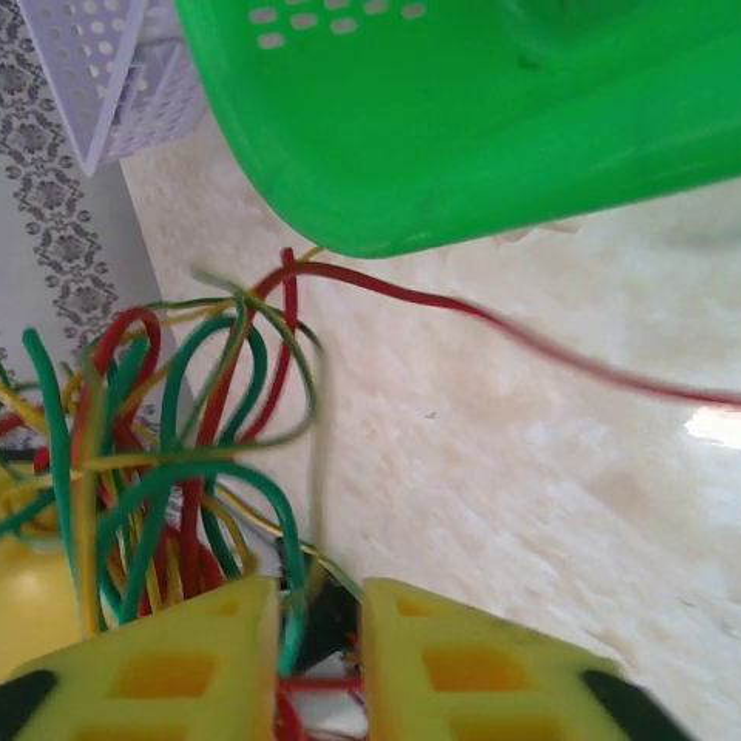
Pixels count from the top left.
How much must you move, and which ways, to put your fingers on the purple basket at x=119, y=68? (Unit: centimetres) Digits only. Use signs: + is right and up and forward. (-9.5, 8.0, 26.0)
What left/right and up/down correction puts the green basket at x=397, y=127 dead ahead of the jaws? (Unit: centimetres) Digits only. Positive means right and up. (2.2, 6.2)
Does the TCP fall short of the green basket at x=397, y=127 after 20 cm along its heading? no
